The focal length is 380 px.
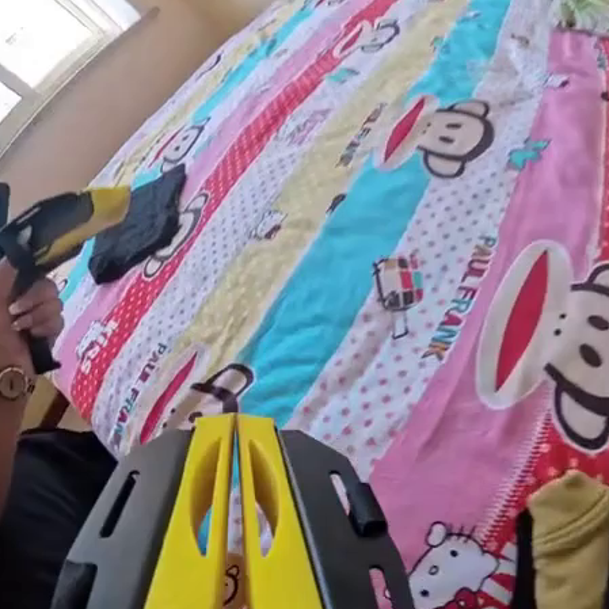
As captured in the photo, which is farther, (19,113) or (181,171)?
(19,113)

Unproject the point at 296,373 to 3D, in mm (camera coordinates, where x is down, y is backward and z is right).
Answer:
(72, -401, -8)

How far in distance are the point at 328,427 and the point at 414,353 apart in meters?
0.112

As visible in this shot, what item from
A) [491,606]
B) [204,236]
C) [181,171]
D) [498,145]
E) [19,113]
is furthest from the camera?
[19,113]

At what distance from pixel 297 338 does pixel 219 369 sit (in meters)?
0.101

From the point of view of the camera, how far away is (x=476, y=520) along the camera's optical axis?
25.2cm

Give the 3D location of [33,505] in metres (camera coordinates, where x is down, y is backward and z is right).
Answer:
(0.243, -0.357, -0.353)

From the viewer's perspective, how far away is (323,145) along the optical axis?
63.0cm

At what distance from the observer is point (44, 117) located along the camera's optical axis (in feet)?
3.993

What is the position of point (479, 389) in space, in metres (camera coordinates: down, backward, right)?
(0.065, -0.319, 0.157)

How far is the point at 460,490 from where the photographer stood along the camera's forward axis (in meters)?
0.270

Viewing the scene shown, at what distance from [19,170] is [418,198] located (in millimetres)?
1438

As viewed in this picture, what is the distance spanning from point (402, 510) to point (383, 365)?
145 mm

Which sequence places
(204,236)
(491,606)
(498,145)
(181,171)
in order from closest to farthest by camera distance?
(491,606)
(498,145)
(204,236)
(181,171)

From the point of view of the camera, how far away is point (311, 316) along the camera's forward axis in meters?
0.439

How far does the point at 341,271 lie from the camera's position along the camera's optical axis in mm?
462

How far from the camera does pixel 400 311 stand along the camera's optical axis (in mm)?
408

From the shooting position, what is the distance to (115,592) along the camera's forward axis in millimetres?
48

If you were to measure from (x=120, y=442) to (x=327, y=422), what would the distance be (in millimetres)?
297

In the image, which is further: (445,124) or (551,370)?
(445,124)

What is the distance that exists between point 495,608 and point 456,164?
50.1 centimetres

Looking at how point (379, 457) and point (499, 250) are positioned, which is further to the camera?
point (499, 250)

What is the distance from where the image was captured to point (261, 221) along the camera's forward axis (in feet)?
1.884
